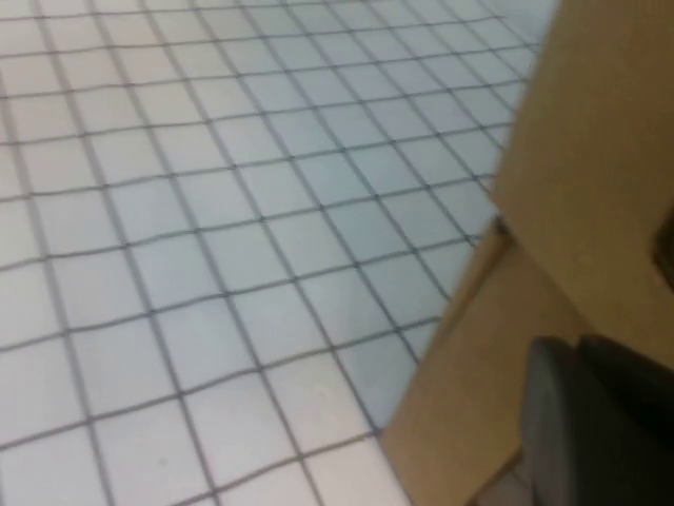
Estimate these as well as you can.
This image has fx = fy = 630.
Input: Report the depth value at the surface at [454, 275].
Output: 0.376 m
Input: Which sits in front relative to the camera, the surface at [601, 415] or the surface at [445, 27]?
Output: the surface at [601, 415]
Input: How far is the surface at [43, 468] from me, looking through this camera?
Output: 0.265 m
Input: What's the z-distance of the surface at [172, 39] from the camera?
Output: 0.502 m
